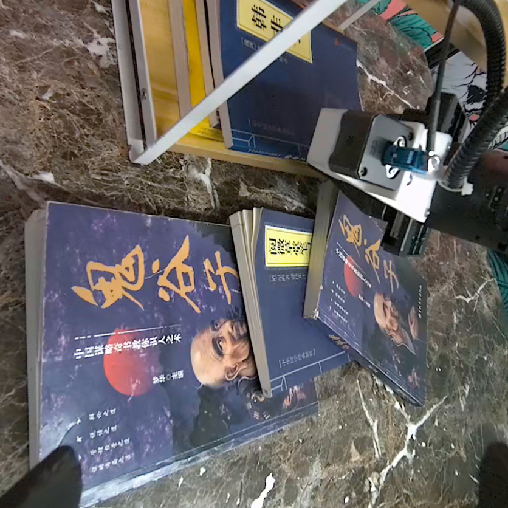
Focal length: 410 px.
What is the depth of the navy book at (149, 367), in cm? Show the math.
Physical size ~ 15.7 cm
Edges: (85, 206), (188, 464)
Apparent size = sqrt((188 - 85)**2 + (464 - 206)**2) = 278 px
Distance = focal length * physical size / apparent size = 410 * 15.7 / 278 = 23.2 cm
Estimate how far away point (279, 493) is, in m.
0.305
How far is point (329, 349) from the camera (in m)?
0.363
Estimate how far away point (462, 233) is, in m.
0.264
